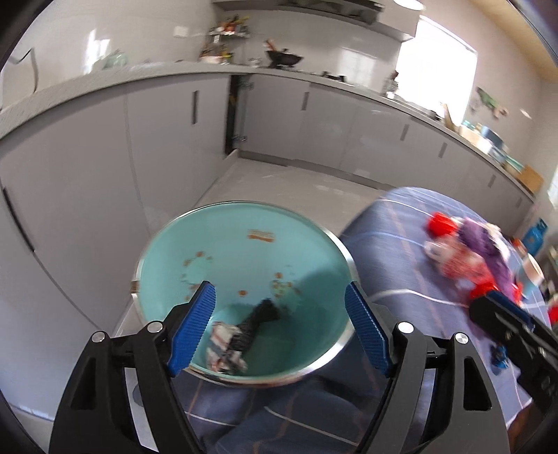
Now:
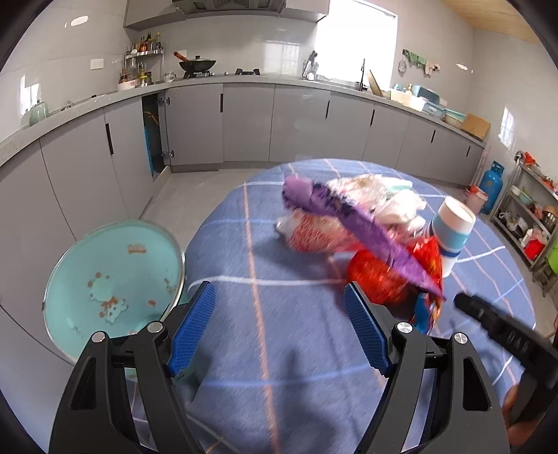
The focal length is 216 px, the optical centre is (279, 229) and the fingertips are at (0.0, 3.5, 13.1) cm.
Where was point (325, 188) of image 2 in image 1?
[487, 233]
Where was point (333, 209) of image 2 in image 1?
[486, 249]
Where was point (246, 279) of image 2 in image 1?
[423, 295]
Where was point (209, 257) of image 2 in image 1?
[389, 269]
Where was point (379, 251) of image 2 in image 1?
[504, 289]
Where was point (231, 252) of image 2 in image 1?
[404, 267]
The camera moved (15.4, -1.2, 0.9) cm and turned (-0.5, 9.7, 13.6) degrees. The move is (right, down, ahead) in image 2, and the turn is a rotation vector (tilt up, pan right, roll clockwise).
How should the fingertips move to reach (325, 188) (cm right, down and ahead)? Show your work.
In image 1: (487, 233)
Lens distortion: too large to triangulate
Depth by eye ~ 17.7 cm
Right of the camera ~ 3.9 cm
Down from the camera ~ -3.5 cm
From the fingertips = (right, down, depth) - fingertips = (3.9, -3.5, 17.7) - (0.0, 3.5, 13.1) = (3.9, -7.0, 4.6) cm
Would the fingertips close on that exact spot? no
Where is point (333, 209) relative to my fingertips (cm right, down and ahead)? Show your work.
In image 1: (486, 249)
Lens distortion: too large to triangulate
Depth by eye ~ 18.1 cm
Right of the camera ~ 4.7 cm
Down from the camera ~ -1.8 cm
From the fingertips = (right, down, depth) - fingertips = (4.7, -1.8, 18.1) - (0.0, 3.5, 13.1) = (4.7, -5.3, 5.0) cm
Would the fingertips close on that exact spot? no
